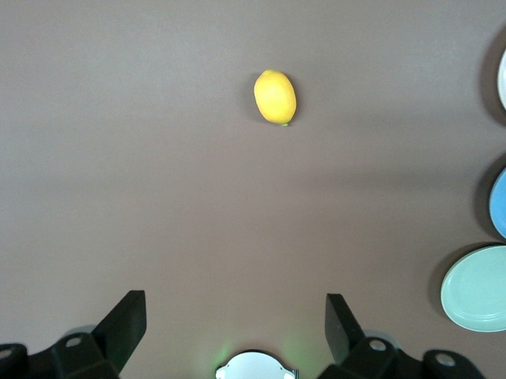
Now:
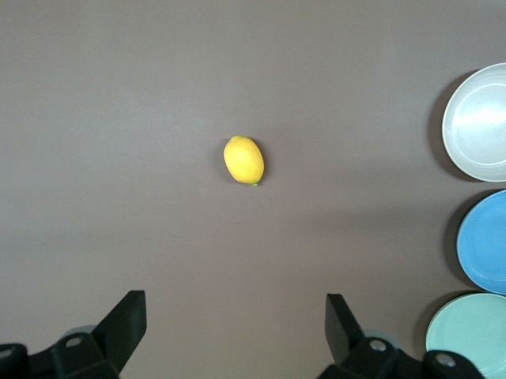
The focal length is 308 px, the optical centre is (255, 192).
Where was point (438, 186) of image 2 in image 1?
[481, 134]
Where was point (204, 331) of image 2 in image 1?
[226, 267]
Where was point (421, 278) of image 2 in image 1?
[446, 228]
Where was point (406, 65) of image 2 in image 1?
out of view
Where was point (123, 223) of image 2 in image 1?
[147, 160]
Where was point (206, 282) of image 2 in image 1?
[230, 222]
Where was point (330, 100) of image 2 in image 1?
[375, 31]
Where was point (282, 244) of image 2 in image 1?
[308, 188]
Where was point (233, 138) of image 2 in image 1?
[265, 72]
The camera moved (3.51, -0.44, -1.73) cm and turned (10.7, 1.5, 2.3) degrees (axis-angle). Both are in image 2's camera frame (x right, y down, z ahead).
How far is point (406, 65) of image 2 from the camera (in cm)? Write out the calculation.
Same point in image 1: out of view, so can't triangulate
Depth by eye ≈ 53.0 cm
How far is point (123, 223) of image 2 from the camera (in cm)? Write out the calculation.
Same point in image 1: (147, 160)
Lens distortion: small
Without the rotation = (147, 160) rotated by (-10.7, -1.5, -2.3) degrees = (138, 222)
Shift in x = 138 - 123 = 15 px
Pixels from centre = 138 - 255 = -117 px
Depth = (focal length × move right - pixels from centre × move ahead) / shift = (308 × 3.51 - (-117) × (-1.73)) / 15 = (1081.08 - 202.41) / 15 = 878.67 / 15 = 58.6 cm
